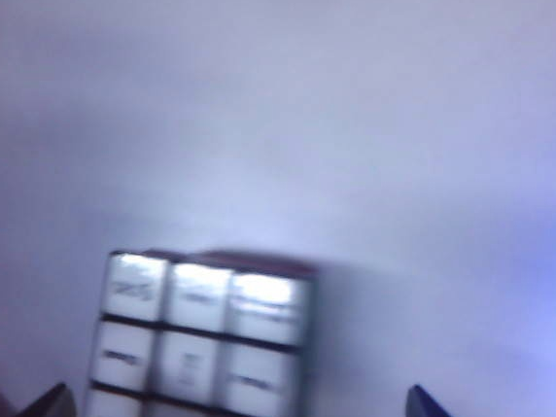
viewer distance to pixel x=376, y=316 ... 16.7 centimetres
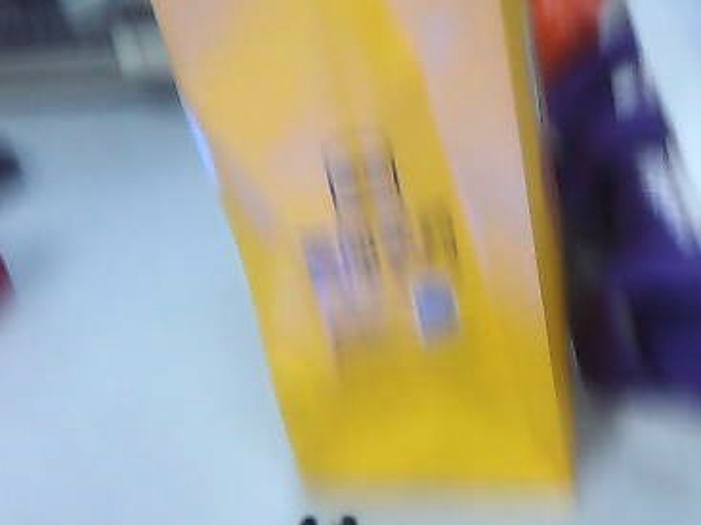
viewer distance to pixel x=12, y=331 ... 44.7 centimetres
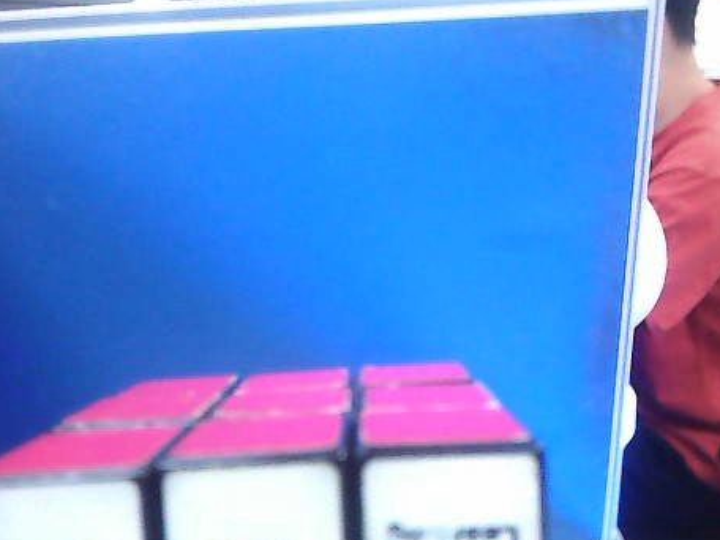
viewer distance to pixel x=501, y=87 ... 46.1 centimetres
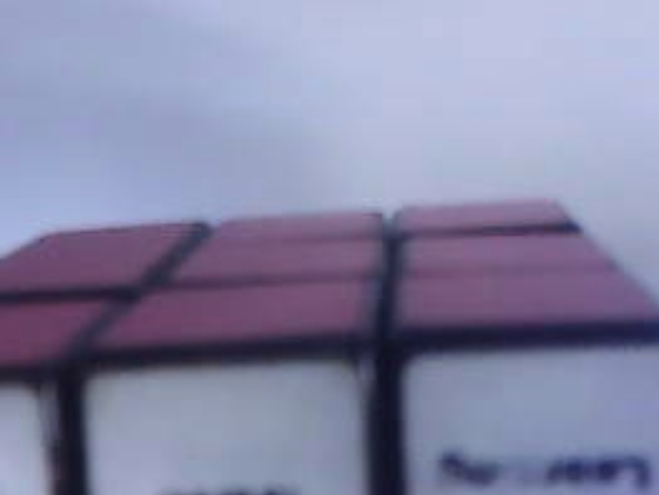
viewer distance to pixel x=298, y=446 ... 7.4 centimetres
